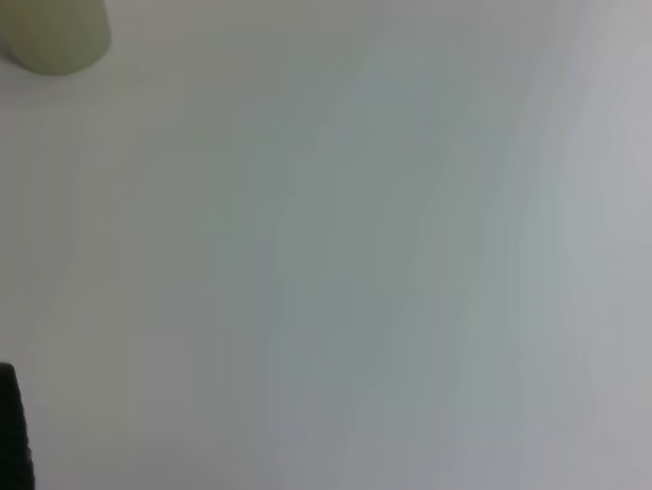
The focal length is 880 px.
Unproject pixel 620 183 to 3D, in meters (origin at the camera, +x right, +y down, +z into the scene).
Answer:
(0.136, -0.028, 0.402)

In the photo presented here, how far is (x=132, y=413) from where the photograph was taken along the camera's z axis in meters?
0.331

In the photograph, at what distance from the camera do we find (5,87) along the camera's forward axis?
0.425m

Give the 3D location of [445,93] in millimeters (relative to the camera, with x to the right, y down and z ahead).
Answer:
(59, -75, 433)

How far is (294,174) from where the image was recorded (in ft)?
1.310

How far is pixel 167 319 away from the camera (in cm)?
35.5

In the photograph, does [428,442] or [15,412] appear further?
[428,442]

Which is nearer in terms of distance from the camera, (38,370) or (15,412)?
(15,412)

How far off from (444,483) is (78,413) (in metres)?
0.135

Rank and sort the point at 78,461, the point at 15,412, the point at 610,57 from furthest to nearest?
1. the point at 610,57
2. the point at 78,461
3. the point at 15,412

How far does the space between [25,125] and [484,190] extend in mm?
212

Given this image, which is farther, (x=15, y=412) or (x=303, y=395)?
(x=303, y=395)

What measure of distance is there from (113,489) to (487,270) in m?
0.169

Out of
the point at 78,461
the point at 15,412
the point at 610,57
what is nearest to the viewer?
the point at 15,412

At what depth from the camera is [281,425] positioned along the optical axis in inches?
12.97

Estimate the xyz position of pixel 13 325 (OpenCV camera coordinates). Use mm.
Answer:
(-120, 31, 351)

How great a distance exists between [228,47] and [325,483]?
0.231 m

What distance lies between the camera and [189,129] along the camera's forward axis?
0.414m

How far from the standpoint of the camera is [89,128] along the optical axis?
0.412 m

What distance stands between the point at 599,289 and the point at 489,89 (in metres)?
0.122

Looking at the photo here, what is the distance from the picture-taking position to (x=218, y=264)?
37.0 centimetres

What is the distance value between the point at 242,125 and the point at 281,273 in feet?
0.281

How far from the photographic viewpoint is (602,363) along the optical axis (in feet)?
1.139
